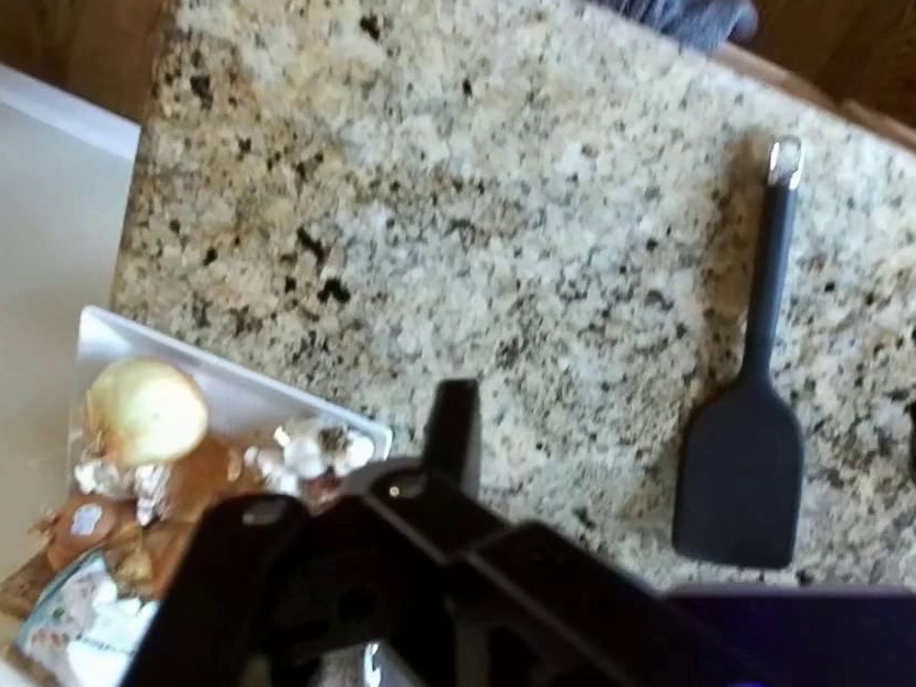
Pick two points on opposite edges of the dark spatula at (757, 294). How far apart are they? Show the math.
Actual size ≈ 33.0 cm
Edge pixels: (732, 566), (772, 144)
Size in the image = √((772 − 732)² + (566 − 144)²) = 424 px
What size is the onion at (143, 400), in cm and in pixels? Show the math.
Actual size ≈ 8.3 cm
Edge pixels: (140, 358), (148, 463)
Size in the image = √((148 − 140)² + (463 − 358)²) = 105 px
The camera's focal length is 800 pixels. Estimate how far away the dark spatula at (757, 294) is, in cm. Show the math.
Depth = focal length × actual size ÷ size in the image = 800 × 33.0 ÷ 424 = 62.3 cm
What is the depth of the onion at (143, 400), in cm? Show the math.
Depth = focal length × actual size ÷ size in the image = 800 × 8.3 ÷ 105 = 63.2 cm
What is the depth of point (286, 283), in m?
0.65
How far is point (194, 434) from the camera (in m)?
0.65
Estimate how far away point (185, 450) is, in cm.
64.7
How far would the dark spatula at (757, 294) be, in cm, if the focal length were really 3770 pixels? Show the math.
Depth = focal length × actual size ÷ size in the image = 3770 × 33.0 ÷ 424 = 293.4 cm
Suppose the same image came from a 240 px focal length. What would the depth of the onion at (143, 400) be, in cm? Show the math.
Depth = focal length × actual size ÷ size in the image = 240 × 8.3 ÷ 105 = 19.0 cm
